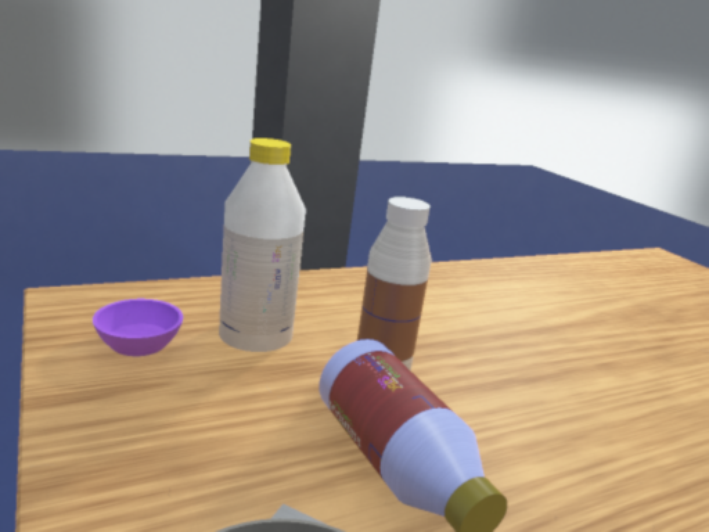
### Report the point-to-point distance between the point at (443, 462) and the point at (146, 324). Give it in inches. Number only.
11

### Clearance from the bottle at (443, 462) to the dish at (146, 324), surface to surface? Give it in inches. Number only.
5

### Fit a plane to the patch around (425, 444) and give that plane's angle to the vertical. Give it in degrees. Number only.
47

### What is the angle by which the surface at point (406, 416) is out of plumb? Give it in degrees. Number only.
61

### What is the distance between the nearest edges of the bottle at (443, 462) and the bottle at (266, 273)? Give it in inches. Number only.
4

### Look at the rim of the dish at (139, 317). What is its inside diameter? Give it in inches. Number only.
2

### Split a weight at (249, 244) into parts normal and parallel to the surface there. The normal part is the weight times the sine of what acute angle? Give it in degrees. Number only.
0

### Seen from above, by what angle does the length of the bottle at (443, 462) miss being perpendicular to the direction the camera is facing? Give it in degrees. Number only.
62

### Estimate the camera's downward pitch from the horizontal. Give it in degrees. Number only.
21

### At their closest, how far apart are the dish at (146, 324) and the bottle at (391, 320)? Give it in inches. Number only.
5

